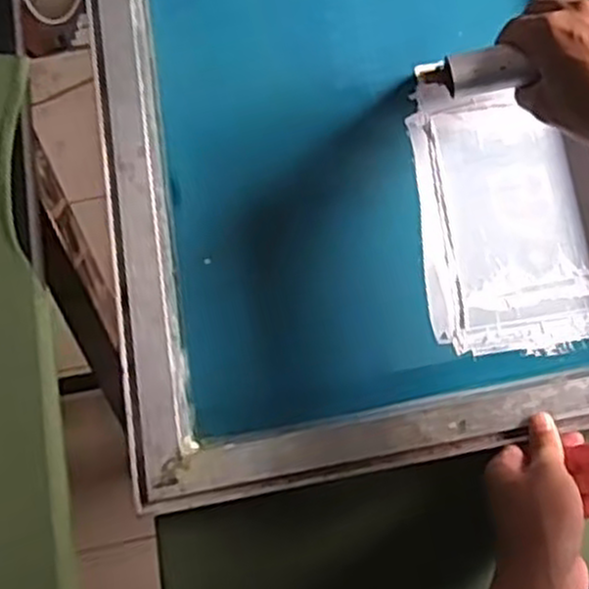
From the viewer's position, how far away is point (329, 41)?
0.619 metres

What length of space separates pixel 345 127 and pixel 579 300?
228mm

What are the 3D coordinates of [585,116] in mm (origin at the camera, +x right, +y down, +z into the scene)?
(177, -108, 444)

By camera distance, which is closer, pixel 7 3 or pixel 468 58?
pixel 468 58

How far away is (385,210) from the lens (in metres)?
0.600

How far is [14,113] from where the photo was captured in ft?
2.094

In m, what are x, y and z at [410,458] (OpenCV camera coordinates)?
(0.083, 0.114, 0.556)

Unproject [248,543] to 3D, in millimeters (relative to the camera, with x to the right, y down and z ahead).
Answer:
(-29, 175, 594)

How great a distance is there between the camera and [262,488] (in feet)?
1.878

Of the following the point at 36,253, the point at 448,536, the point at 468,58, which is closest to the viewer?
the point at 468,58

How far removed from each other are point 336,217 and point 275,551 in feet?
0.808

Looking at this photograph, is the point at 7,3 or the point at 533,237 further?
the point at 7,3

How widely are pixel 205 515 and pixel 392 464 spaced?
0.455ft

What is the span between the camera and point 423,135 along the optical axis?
0.598 metres

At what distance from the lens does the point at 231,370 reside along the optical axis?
60.8 cm

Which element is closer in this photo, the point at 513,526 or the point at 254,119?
the point at 513,526

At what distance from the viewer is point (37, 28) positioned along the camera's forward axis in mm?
732

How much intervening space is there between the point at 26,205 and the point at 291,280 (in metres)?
0.211

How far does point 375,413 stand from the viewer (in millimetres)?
581

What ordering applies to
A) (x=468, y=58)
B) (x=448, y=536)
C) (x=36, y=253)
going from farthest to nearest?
(x=36, y=253) → (x=448, y=536) → (x=468, y=58)

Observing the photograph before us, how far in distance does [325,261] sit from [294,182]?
0.221ft

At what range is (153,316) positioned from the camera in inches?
23.28

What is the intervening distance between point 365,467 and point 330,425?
0.041 meters
